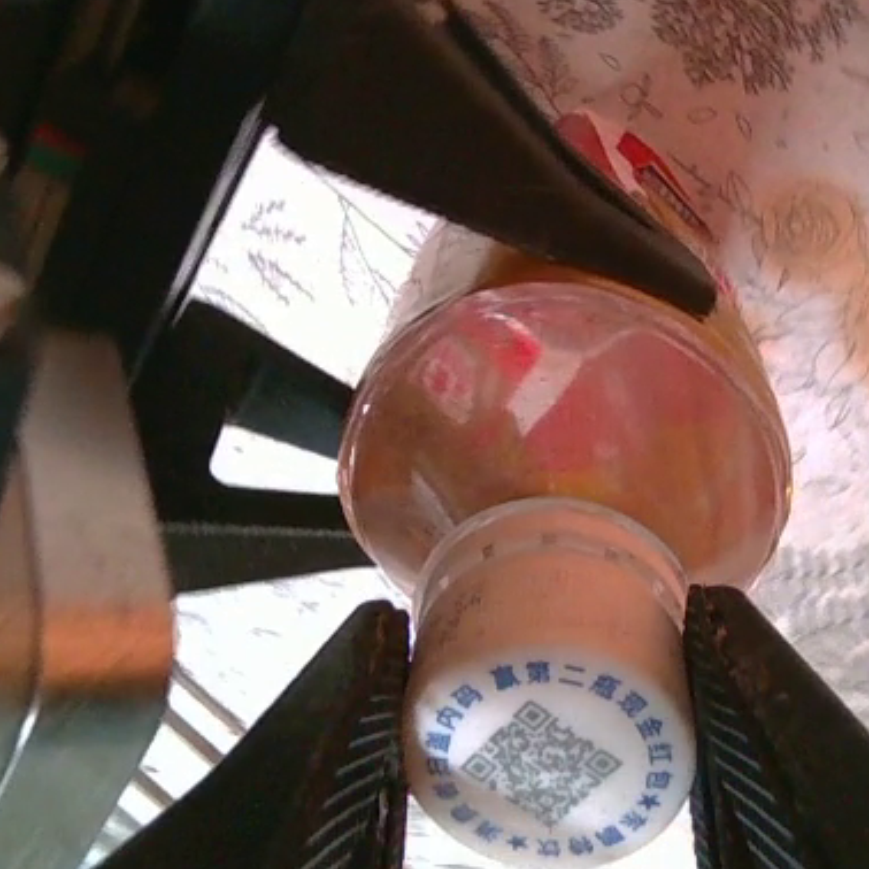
### If the white bottle cap near x=550, y=743 were picked up and set down right beside the labelled bottle near x=564, y=451, would it have moved mostly toward the camera or away from the camera?
away from the camera

### If this scene were split into depth-ordered layers for compositing, would the layer for the labelled bottle near x=564, y=451 sit above the layer for the white bottle cap near x=550, y=743?
no

